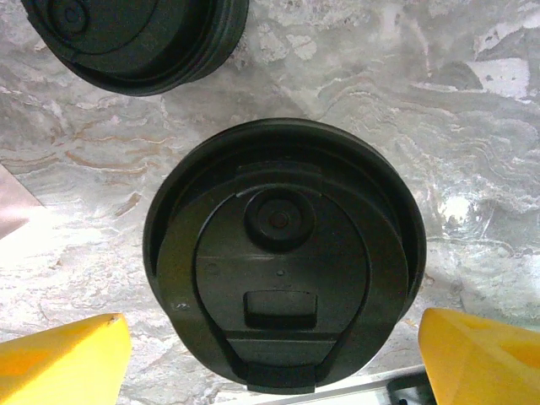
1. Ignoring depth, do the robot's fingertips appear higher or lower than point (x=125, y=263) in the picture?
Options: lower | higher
lower
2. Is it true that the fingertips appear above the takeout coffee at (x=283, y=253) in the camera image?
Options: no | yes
no
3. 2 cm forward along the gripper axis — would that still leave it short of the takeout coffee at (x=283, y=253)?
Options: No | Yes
No
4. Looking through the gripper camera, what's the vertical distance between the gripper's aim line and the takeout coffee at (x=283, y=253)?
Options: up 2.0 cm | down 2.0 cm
up 2.0 cm
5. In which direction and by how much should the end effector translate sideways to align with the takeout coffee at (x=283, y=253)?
Right 0.2 cm.
